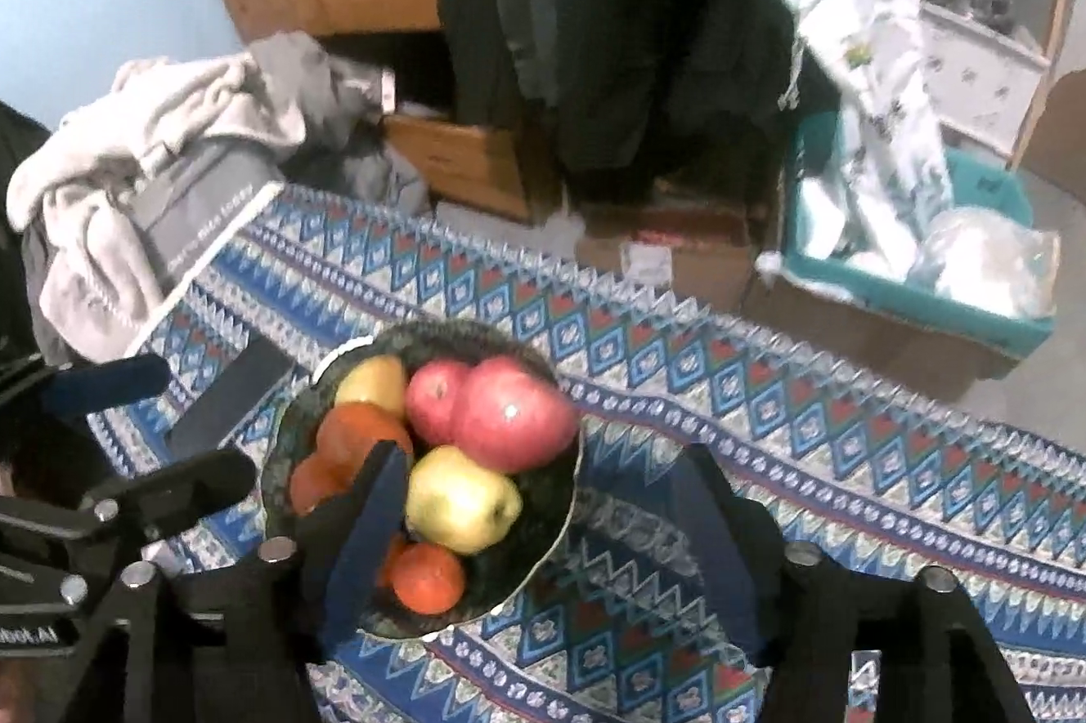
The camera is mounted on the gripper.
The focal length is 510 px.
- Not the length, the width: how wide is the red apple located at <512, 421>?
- 7.0 cm
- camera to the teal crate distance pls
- 42.6 cm
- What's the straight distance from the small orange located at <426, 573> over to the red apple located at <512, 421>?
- 11.2 cm
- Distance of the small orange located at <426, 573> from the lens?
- 27.8 cm
